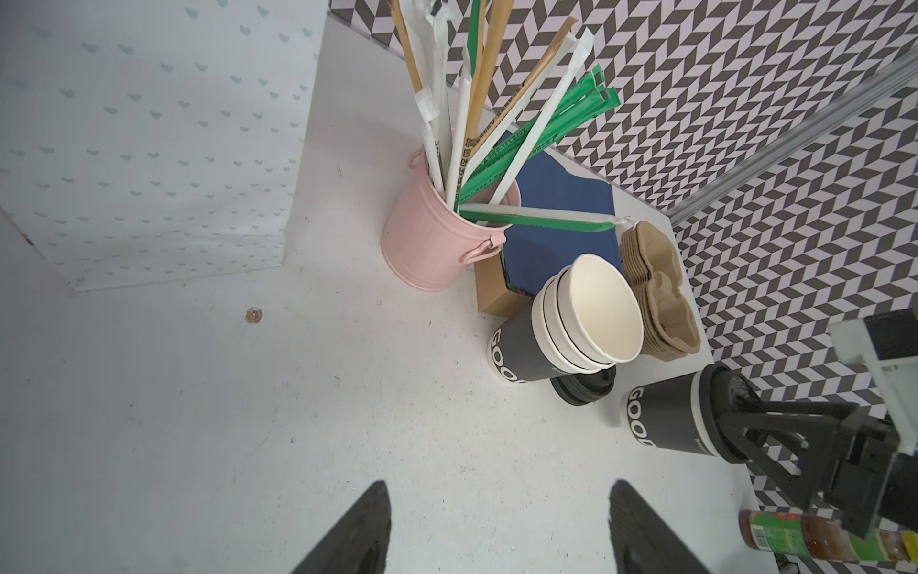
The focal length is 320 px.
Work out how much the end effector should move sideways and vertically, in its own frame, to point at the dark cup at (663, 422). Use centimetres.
Right: 18.6cm and down: 16.5cm.
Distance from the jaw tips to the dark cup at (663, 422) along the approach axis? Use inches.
About 7.5in.
